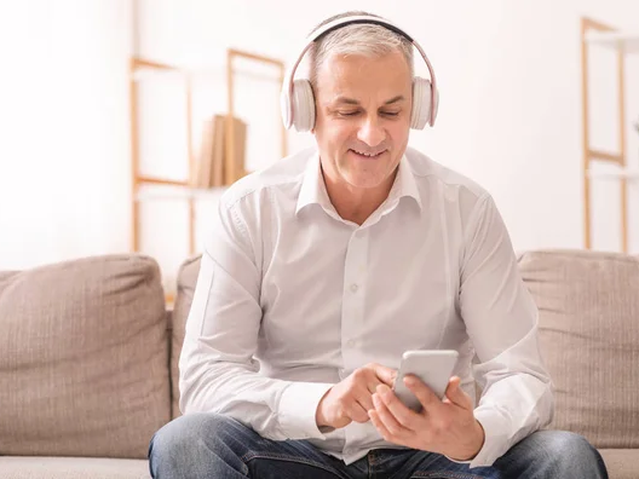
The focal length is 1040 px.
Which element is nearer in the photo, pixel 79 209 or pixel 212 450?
pixel 212 450

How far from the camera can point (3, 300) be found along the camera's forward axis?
199 centimetres

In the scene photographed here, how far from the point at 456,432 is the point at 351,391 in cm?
14

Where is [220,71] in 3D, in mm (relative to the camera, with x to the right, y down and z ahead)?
(-366, -621, 3840)

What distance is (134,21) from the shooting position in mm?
4445

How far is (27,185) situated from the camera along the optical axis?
3853 mm

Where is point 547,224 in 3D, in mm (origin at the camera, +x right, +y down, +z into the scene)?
(811, -54, 3692)

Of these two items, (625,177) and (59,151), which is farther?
(59,151)

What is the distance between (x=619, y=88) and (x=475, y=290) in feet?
7.06

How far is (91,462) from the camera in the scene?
72.7 inches

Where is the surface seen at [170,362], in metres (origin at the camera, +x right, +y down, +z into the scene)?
(-0.29, 0.24, 2.00)

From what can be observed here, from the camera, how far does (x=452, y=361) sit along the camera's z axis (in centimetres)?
113

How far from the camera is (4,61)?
377cm

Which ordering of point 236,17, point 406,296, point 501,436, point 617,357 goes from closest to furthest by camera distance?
1. point 501,436
2. point 406,296
3. point 617,357
4. point 236,17

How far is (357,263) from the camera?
61.0 inches

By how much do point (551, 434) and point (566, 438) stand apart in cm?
3

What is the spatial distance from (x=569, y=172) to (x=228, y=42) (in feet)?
4.97

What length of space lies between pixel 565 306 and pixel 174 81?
249 cm

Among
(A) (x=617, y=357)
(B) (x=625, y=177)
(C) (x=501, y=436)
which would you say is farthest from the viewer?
(B) (x=625, y=177)

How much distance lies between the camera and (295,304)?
60.8 inches

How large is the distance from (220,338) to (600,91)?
2.48m

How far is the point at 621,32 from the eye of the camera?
2.95 m

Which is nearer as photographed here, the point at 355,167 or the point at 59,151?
the point at 355,167
